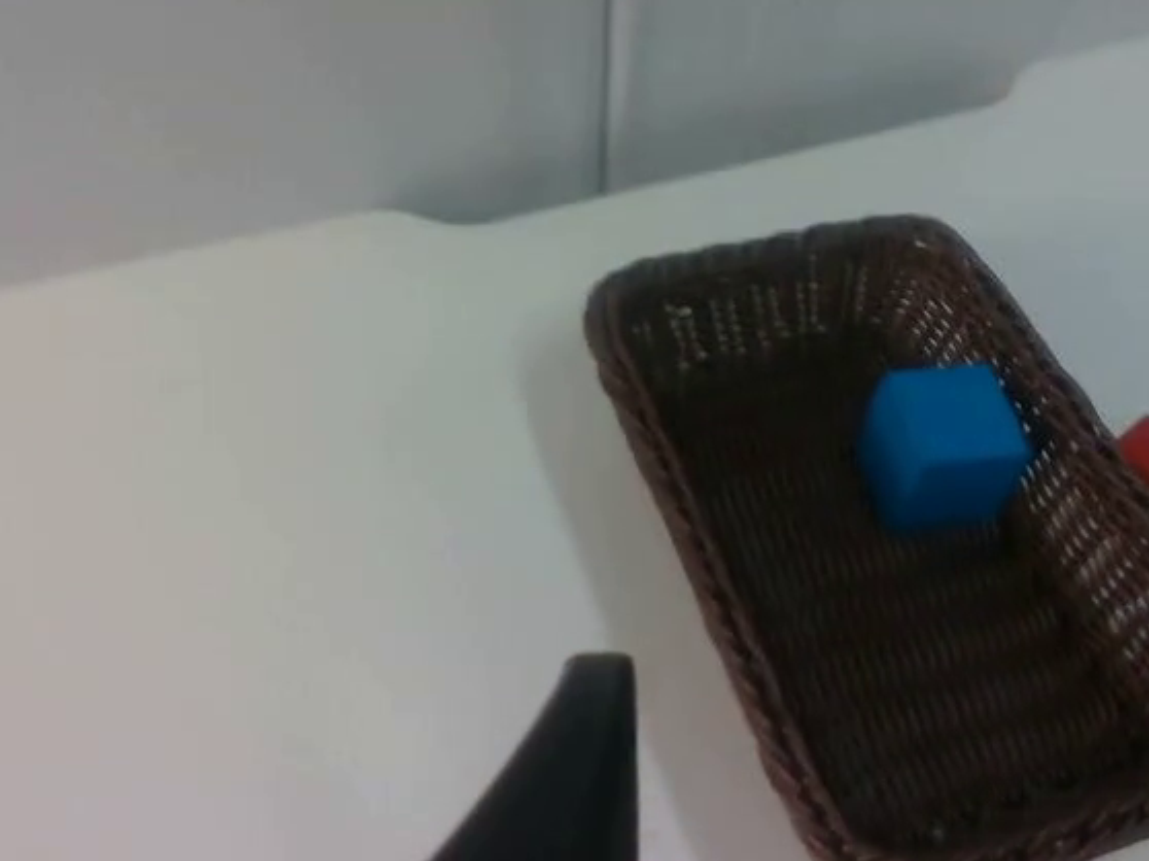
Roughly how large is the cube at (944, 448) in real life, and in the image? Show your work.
True size ≈ 7.7 cm
Opposite edges: (858, 456), (1028, 441)
Size in pixels = √((1028 − 858)² + (456 − 441)²) = 171 px
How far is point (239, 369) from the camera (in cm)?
59.9
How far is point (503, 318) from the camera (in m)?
0.635
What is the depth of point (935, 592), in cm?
53.3
